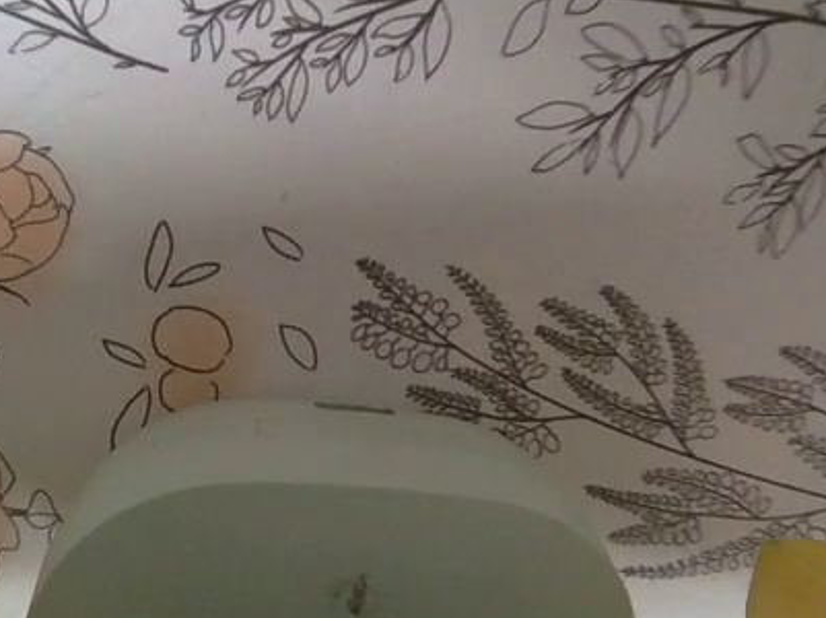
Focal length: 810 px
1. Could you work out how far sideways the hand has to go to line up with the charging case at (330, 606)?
0.4 cm left
